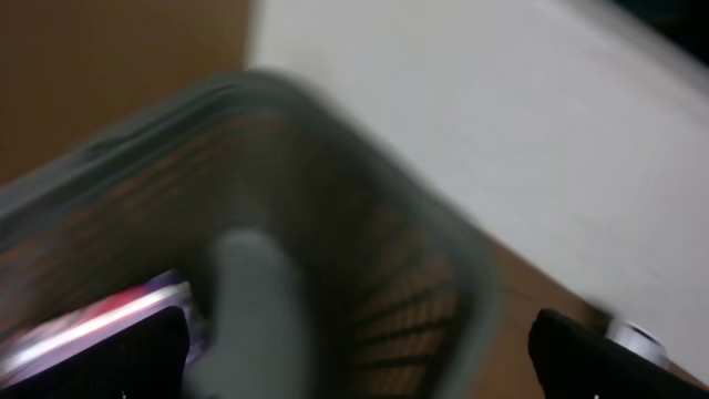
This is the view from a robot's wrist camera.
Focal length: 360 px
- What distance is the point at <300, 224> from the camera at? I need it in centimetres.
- About 45.5 centimetres.
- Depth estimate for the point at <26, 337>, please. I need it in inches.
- 11.1 inches or so.
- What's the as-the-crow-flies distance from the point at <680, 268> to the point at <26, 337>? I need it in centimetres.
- About 78.2 centimetres apart.
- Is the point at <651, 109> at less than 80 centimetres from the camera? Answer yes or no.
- yes
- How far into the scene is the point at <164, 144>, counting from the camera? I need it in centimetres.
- Somewhere near 31.3 centimetres.
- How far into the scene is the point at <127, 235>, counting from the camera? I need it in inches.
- Roughly 13.2 inches from the viewpoint.
